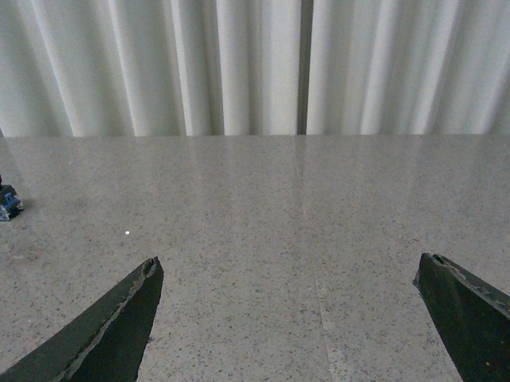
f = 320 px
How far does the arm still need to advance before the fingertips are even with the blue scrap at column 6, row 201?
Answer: 26.9 centimetres
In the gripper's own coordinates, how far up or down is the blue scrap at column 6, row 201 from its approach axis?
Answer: down by 14.1 centimetres
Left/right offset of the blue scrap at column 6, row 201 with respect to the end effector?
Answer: left by 33.0 centimetres
